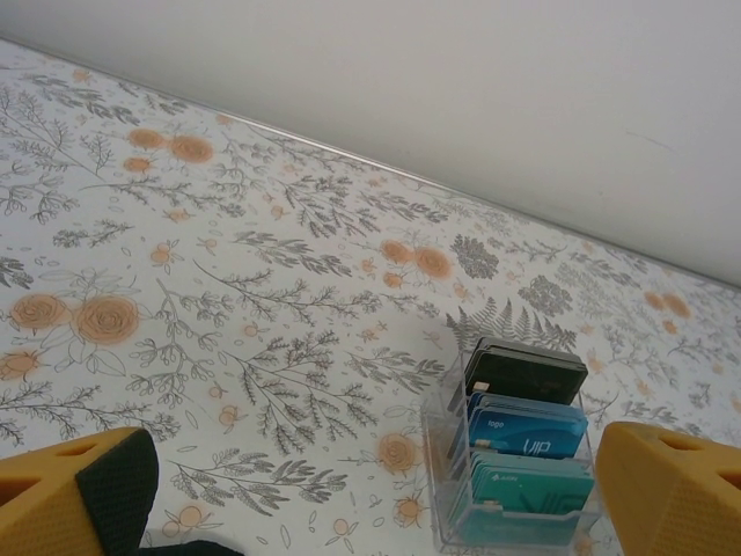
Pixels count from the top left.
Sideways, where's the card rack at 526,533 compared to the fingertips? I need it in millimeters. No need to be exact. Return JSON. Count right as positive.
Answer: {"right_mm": 105}
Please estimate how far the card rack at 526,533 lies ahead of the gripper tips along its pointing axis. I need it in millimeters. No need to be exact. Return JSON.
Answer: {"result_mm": 134}
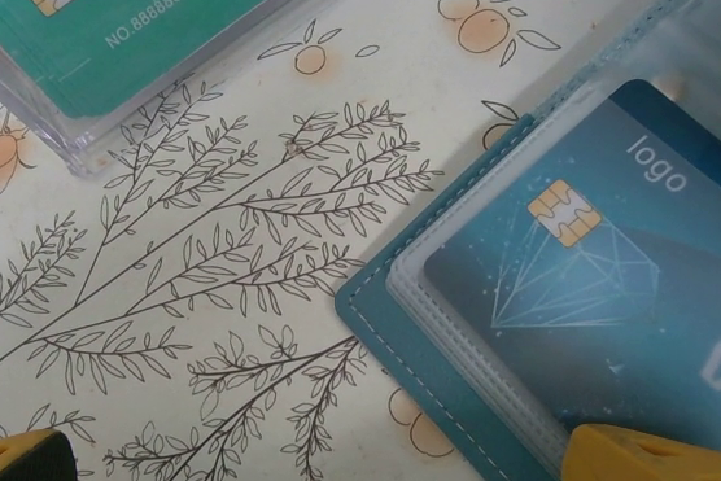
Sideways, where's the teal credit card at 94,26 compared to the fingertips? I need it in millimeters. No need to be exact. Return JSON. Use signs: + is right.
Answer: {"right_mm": -51}
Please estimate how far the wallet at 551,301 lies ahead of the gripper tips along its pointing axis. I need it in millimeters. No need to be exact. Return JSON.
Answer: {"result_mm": 16}
